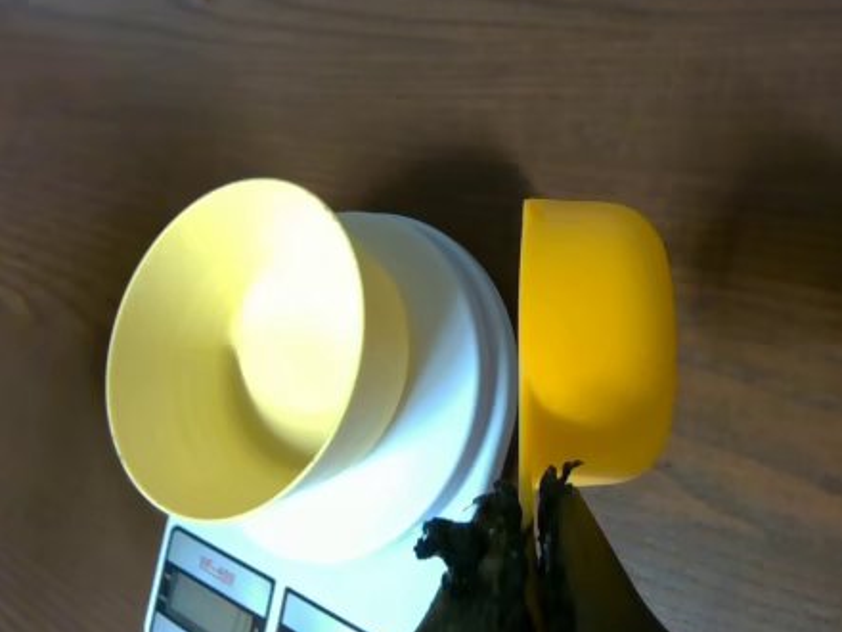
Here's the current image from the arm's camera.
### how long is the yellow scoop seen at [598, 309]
Approximately 2.4 inches

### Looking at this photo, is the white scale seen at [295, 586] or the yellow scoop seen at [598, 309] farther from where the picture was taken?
The white scale

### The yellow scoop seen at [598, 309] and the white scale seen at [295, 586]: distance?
Approximately 7.9 inches

